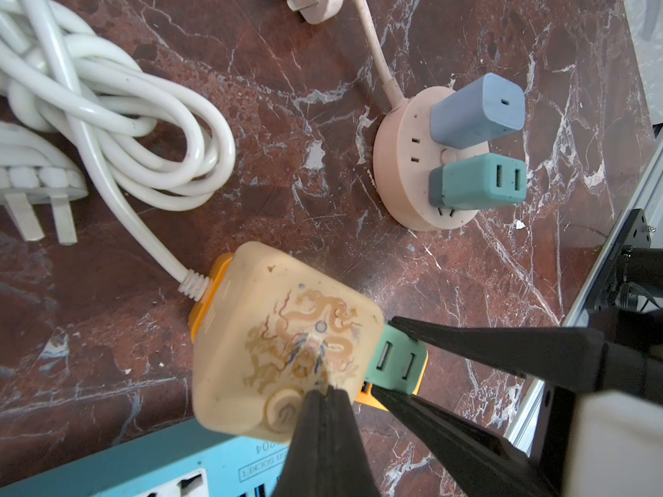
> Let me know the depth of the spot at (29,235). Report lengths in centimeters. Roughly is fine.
Roughly 11 cm.
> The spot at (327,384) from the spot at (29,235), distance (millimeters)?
My estimate is 133 mm.
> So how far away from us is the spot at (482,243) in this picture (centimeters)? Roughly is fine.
28 cm, roughly.
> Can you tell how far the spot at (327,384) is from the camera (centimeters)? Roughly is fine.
It's 10 cm away.
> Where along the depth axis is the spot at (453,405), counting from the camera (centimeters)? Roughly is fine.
27 cm from the camera.
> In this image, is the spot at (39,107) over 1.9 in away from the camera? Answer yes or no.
Yes.
